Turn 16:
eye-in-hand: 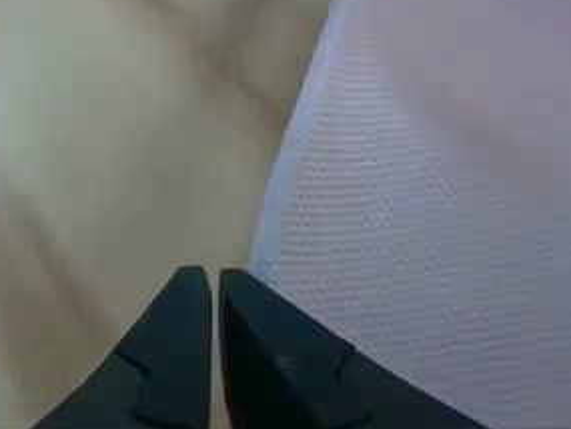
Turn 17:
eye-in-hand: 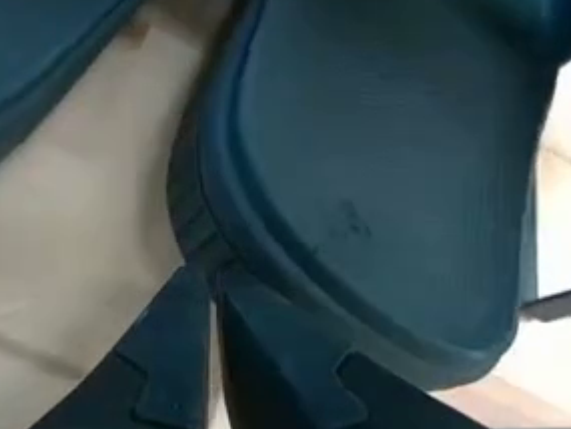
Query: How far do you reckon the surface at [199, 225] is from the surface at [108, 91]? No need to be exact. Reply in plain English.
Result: The straight-line distance between the surface at [199, 225] and the surface at [108, 91] is 0.04 meters.
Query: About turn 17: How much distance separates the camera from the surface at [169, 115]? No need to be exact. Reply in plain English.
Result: Judging by eye, the surface at [169, 115] is 0.15 meters from the camera.
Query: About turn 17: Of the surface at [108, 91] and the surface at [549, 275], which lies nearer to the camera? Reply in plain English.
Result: In the depth comparison of the surface at [108, 91] and the surface at [549, 275], the closer one is the surface at [108, 91].
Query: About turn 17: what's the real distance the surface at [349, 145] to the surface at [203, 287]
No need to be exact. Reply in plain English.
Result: The segment joining the surface at [349, 145] and the surface at [203, 287] has a length of 0.06 meters.
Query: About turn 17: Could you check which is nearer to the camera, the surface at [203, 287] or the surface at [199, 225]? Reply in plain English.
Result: In the comparison between the surface at [203, 287] and the surface at [199, 225], the closer to the camera is the surface at [203, 287].
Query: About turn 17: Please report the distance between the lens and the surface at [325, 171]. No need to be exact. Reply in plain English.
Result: The camera's distance to the surface at [325, 171] comes out to 0.14 meters.
